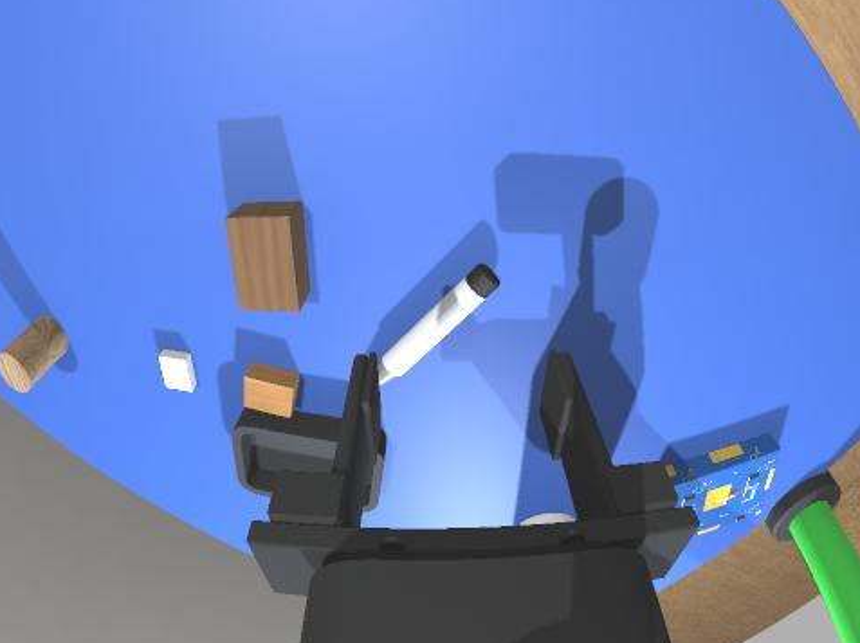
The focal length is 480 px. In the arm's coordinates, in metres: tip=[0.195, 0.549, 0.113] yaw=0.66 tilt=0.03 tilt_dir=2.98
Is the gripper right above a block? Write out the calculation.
Block: pixel (269, 256)
Going straight down, the gripper lands at: (452, 236)
Gap right in the image ≈ -0.091 m
Gap up in the image ≈ 0.000 m
Image right, in the arm's axes = (cos(yaw), sin(yaw)) = (cos(0.66), sin(0.66)) = (0.790, 0.613)
Image up, in the arm's axes = (-sin(yaw), cos(yaw)) = (-0.613, 0.790)
Move = gap right × image right + gap up × image up = -0.091 × (0.790, 0.613) + 0.000 × (-0.613, 0.790) = (-0.072, -0.056) m
Goal = tip + move = (0.195, 0.549) + (-0.072, -0.056) = (0.123, 0.493) m
Length of the move = √((-0.072)² + (-0.056)²) = 0.091 m
Lined up (within 0.02 m)? 0.091 ≥ 0.02, so no
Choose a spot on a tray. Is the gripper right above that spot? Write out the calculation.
Tray: pixel (289, 456)
Going straight down, the gripper lands at: (452, 236)
Gap right in the image ≈ -0.114 m
Gap up in the image ≈ -0.166 m
Image right, in the arm's axes = (cos(yaw), sin(yaw)) = (cos(0.66), sin(0.66)) = (0.790, 0.613)
Image up, in the arm's axes = (-sin(yaw), cos(yaw)) = (-0.613, 0.790)
Move = gap right × image right + gap up × image up = -0.114 × (0.790, 0.613) + (-0.166) × (-0.613, 0.790) = (0.012, -0.201) m
Goal = tip + move = (0.195, 0.549) + (0.012, -0.201) = (0.207, 0.348) m
Length of the move = √(0.012² + (-0.201)²) = 0.201 m
Lined up (within 0.02 m)? 0.201 ≥ 0.02, so no
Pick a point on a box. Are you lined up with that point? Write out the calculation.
Box: pixel (725, 481)
Going straight down, the gripper lands at: (452, 236)
Gap right in the image ≈ 0.225 m
Gap up in the image ≈ -0.188 m
Image right, in the arm's axes = (cos(yaw), sin(yaw)) = (cos(0.66), sin(0.66)) = (0.790, 0.613)
Image up, in the arm's axes = (-sin(yaw), cos(yaw)) = (-0.613, 0.790)
Move = gap right × image right + gap up × image up = 0.225 × (0.790, 0.613) + (-0.188) × (-0.613, 0.790) = (0.293, -0.011) m
Goal = tip + move = (0.195, 0.549) + (0.293, -0.011) = (0.488, 0.538) m
Length of the move = √(0.293² + (-0.011)²) = 0.293 m
Lined up (within 0.02 m)? 0.293 ≥ 0.02, so no
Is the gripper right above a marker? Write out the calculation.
Marker: pixel (439, 323)
Going straight down, the gripper lands at: (452, 236)
Gap right in the image ≈ -0.007 m
Gap up in the image ≈ -0.043 m
Image right, in the arm's axes = (cos(yaw), sin(yaw)) = (cos(0.66), sin(0.66)) = (0.790, 0.613)
Image up, in the arm's axes = (-sin(yaw), cos(yaw)) = (-0.613, 0.790)
Move = gap right × image right + gap up × image up = -0.007 × (0.790, 0.613) + (-0.043) × (-0.613, 0.790) = (0.021, -0.038) m
Goal = tip + move = (0.195, 0.549) + (0.021, -0.038) = (0.216, 0.511) m
Length of the move = √(0.021² + (-0.038)²) = 0.043 m
Lined up (within 0.02 m)? 0.043 ≥ 0.02, so no
